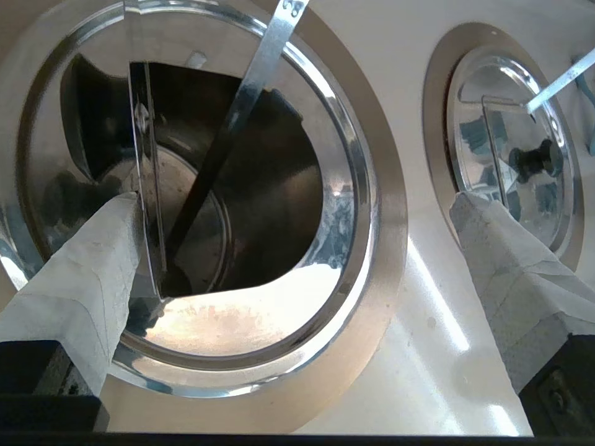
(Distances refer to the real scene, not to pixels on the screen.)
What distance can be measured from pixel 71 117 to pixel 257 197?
0.117 m

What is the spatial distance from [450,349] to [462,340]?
1.8 centimetres

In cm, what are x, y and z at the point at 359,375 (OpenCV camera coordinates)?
(4.2, 10.6, 28.1)

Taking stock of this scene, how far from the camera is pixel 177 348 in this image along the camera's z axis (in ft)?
0.680

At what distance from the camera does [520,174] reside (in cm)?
46.0

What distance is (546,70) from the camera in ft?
1.790

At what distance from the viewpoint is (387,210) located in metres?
0.323

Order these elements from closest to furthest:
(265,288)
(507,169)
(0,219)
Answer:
(0,219), (265,288), (507,169)

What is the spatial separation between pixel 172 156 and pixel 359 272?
0.153 metres

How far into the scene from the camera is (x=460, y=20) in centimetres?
44.7

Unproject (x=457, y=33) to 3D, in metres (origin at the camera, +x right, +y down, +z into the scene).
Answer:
(0.167, -0.200, 0.436)

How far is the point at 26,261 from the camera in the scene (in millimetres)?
173

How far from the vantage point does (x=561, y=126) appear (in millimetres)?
534

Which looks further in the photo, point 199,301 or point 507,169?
point 507,169

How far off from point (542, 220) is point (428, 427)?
0.944ft

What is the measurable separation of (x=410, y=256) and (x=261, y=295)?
14.6 centimetres

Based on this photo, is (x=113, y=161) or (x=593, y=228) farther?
(x=593, y=228)

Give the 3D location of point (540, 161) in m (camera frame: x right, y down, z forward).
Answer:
(0.269, -0.069, 0.468)

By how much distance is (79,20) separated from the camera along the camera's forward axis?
0.667 feet

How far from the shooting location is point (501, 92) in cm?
46.7

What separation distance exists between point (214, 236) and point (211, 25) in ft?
0.438

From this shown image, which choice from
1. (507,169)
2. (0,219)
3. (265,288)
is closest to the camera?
(0,219)

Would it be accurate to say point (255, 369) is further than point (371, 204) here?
No
